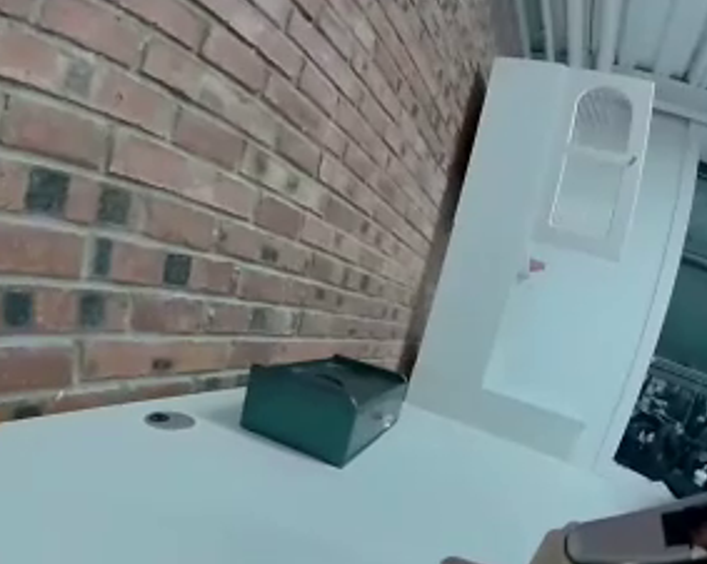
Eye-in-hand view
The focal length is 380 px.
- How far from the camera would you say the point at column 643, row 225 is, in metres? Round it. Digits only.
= 2.1
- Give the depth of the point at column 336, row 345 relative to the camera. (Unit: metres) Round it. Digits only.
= 0.9
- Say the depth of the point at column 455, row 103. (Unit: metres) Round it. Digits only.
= 1.3
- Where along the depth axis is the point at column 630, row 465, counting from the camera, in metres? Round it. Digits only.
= 1.9
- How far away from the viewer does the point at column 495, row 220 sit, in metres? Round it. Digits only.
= 1.2
